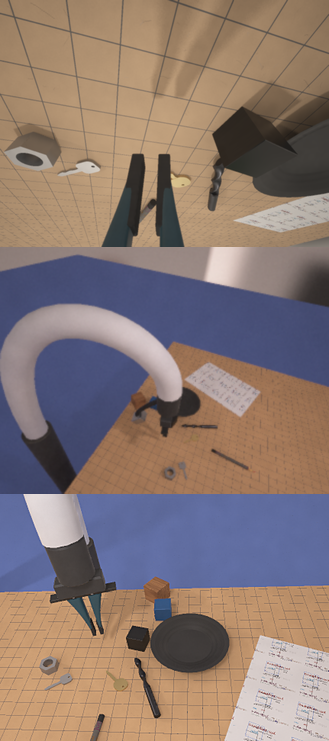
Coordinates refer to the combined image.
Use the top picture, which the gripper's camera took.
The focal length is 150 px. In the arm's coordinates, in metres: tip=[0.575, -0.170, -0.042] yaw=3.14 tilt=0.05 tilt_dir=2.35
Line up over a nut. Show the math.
Nut: at (35, 148)
Going straight down, the gripper lands at: (153, 116)
Offset right in the picture ≈ -0.099 m
Offset up in the picture ≈ -0.020 m
Picture right, in the arm's axes = (cos(yaw), sin(yaw)) = (cos(3.14), sin(3.14)) = (-1.000, 0.002)
Picture up, in the arm's axes = (-sin(yaw), cos(yaw)) = (-0.002, -1.000)
Move = offset right · picture right + offset up · picture up = -0.099 · (-1.000, 0.002) + (-0.020) · (-0.002, -1.000) = (0.099, 0.020) m
Goal = tip + move = (0.575, -0.170) + (0.099, 0.020) = (0.674, -0.150) m
Length of the move = √(0.099² + 0.020²) = 0.101 m
Lined up already (within 0.02 m)? 0.101 ≥ 0.02, so no
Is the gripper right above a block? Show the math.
Block: at (251, 144)
Going straight down, the gripper lands at: (153, 116)
Offset right in the picture ≈ 0.067 m
Offset up in the picture ≈ 0.002 m
Picture right, in the arm's axes = (cos(yaw), sin(yaw)) = (cos(3.14), sin(3.14)) = (-1.000, 0.002)
Picture up, in the arm's axes = (-sin(yaw), cos(yaw)) = (-0.002, -1.000)
Move = offset right · picture right + offset up · picture up = 0.067 · (-1.000, 0.002) + 0.002 · (-0.002, -1.000) = (-0.067, -0.002) m
Goal = tip + move = (0.575, -0.170) + (-0.067, -0.002) = (0.508, -0.172) m
Length of the move = √((-0.067)² + (-0.002)²) = 0.067 m
Lined up (within 0.02 m)? 0.067 ≥ 0.02, so no
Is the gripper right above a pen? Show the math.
Pen: at (147, 209)
Going straight down, the gripper lands at: (153, 116)
Offset right in the picture ≈ -0.017 m
Offset up in the picture ≈ -0.186 m
Picture right, in the arm's axes = (cos(yaw), sin(yaw)) = (cos(3.14), sin(3.14)) = (-1.000, 0.002)
Picture up, in the arm's axes = (-sin(yaw), cos(yaw)) = (-0.002, -1.000)
Move = offset right · picture right + offset up · picture up = -0.017 · (-1.000, 0.002) + (-0.186) · (-0.002, -1.000) = (0.017, 0.186) m
Goal = tip + move = (0.575, -0.170) + (0.017, 0.186) = (0.592, 0.016) m
Length of the move = √(0.017² + 0.186²) = 0.187 m
Lined up (within 0.02 m)? 0.187 ≥ 0.02, so no
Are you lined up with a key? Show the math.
Key: at (83, 167)
Going straight down, the gripper lands at: (153, 116)
Offset right in the picture ≈ -0.081 m
Offset up in the picture ≈ -0.069 m
Picture right, in the arm's axes = (cos(yaw), sin(yaw)) = (cos(3.14), sin(3.14)) = (-1.000, 0.002)
Picture up, in the arm's axes = (-sin(yaw), cos(yaw)) = (-0.002, -1.000)
Move = offset right · picture right + offset up · picture up = -0.081 · (-1.000, 0.002) + (-0.069) · (-0.002, -1.000) = (0.081, 0.069) m
Goal = tip + move = (0.575, -0.170) + (0.081, 0.069) = (0.656, -0.101) m
Length of the move = √(0.081² + 0.069²) = 0.106 m
Lined up (within 0.02 m)? 0.106 ≥ 0.02, so no
